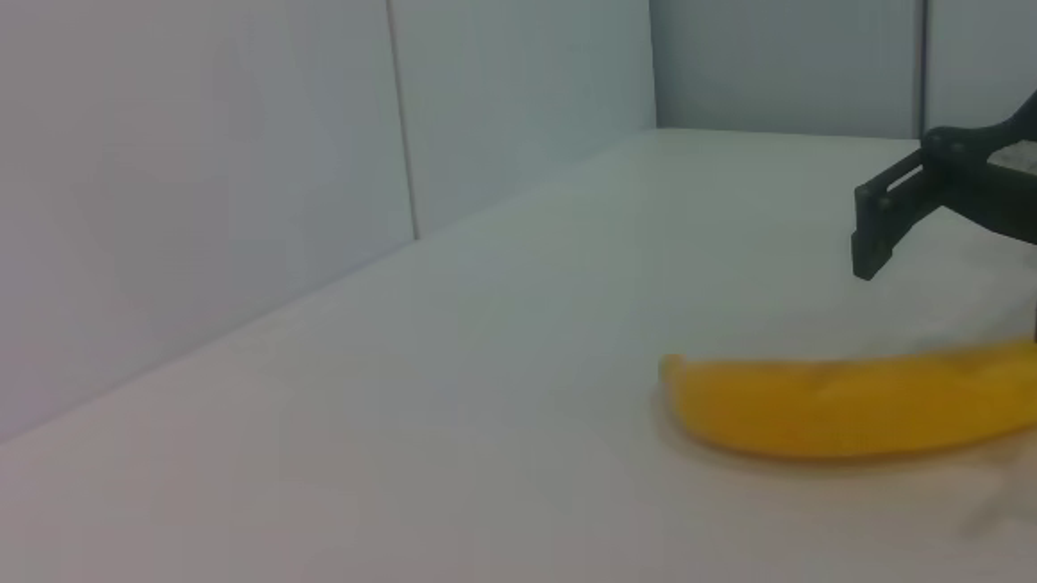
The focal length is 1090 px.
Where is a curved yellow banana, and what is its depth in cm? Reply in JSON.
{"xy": [943, 399], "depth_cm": 42.4}
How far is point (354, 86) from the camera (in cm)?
67.4
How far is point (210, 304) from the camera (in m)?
0.59
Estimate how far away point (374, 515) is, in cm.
41.1
